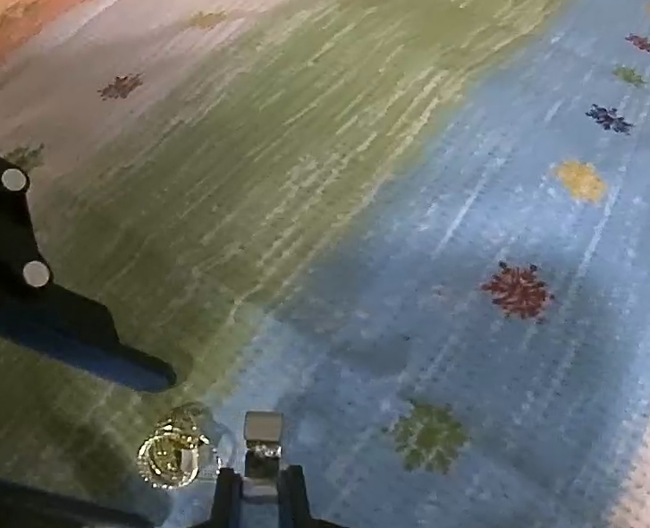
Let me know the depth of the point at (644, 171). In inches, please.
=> Roughly 8.1 in
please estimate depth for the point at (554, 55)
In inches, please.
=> Roughly 10.0 in
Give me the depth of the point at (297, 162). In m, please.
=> Roughly 0.200 m
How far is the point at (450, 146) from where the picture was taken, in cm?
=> Roughly 20.6 cm
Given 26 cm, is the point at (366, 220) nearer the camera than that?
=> Yes
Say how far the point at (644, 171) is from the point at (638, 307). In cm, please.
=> Roughly 7.3 cm
